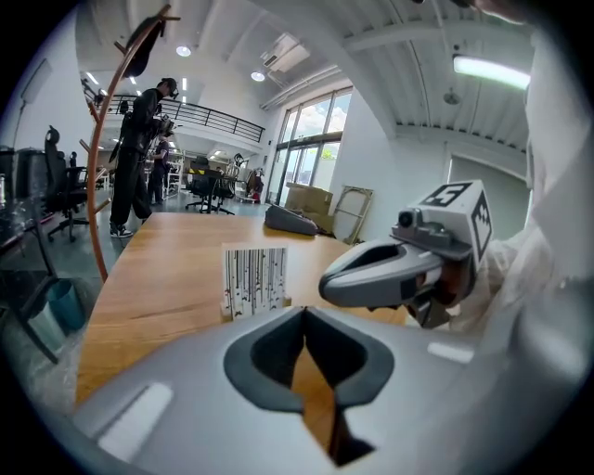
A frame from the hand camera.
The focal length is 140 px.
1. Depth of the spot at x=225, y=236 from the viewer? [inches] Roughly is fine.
21 inches or so.
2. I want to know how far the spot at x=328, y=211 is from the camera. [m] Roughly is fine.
Looks like 2.84 metres.
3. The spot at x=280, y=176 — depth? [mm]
I'd estimate 5007 millimetres.
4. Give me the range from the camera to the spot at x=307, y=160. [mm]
4160 millimetres, roughly.
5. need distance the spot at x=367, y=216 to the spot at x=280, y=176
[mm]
Somewhere around 3720 millimetres.
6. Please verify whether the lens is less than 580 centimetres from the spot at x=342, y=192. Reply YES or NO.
YES
